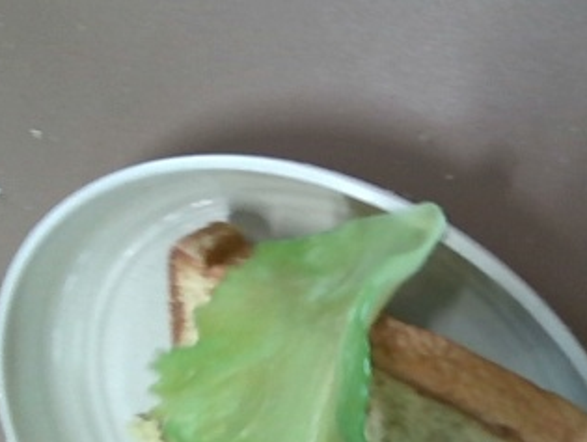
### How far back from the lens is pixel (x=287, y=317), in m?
Around 0.163 m

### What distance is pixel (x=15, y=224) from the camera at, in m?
Around 0.256 m

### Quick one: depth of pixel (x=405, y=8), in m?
Around 0.168 m

